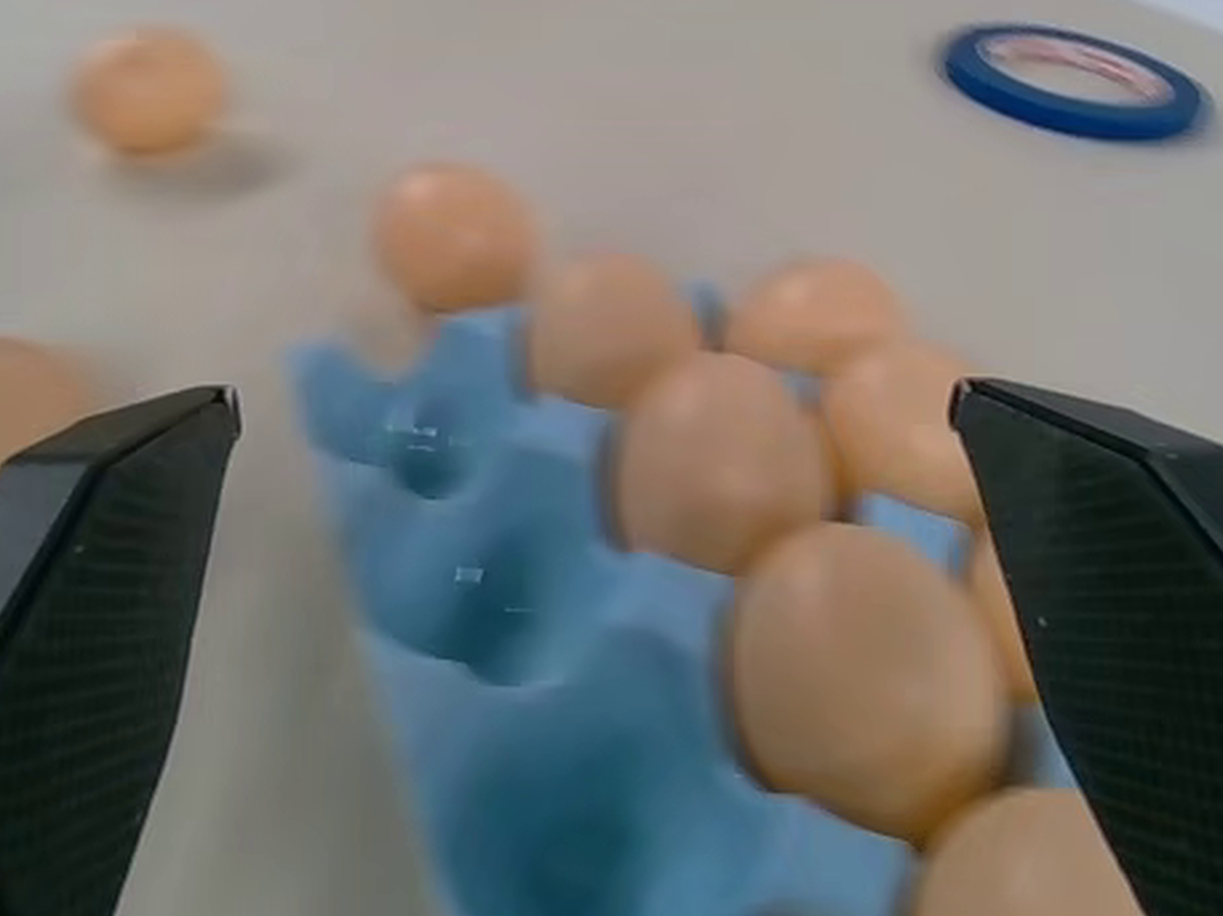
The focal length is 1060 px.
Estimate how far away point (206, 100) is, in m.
0.35
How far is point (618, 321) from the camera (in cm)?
22.6
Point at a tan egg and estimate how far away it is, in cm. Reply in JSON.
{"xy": [869, 698], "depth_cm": 15.3}
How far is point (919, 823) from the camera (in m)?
0.15
